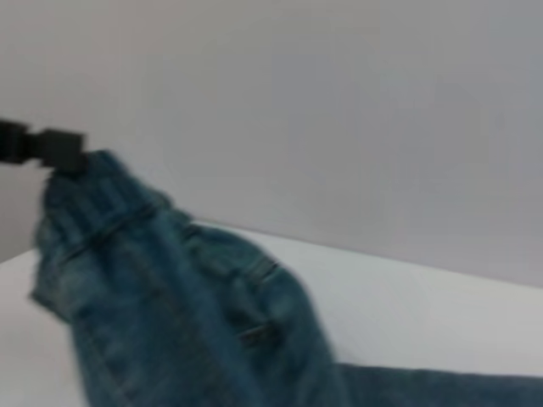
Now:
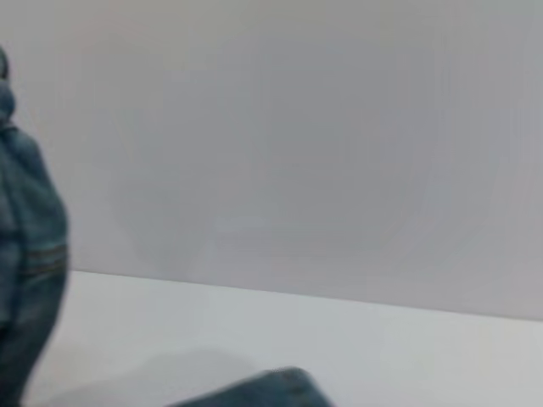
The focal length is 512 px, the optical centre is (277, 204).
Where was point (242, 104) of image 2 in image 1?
out of view
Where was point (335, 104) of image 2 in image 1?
out of view
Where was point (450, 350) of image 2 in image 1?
out of view
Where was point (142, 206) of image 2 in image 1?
[410, 186]
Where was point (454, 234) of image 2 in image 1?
out of view
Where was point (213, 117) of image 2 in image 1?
[520, 90]
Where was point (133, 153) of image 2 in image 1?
[409, 129]
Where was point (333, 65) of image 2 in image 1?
out of view
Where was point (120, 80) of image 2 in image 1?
[409, 51]
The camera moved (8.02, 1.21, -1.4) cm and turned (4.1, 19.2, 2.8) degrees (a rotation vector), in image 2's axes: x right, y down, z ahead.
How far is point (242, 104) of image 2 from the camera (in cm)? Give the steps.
Same point in image 1: out of view, so can't triangulate
Depth by eye ≈ 36.5 cm
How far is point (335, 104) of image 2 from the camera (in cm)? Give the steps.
Same point in image 1: out of view, so can't triangulate
Depth by eye ≈ 34.1 cm
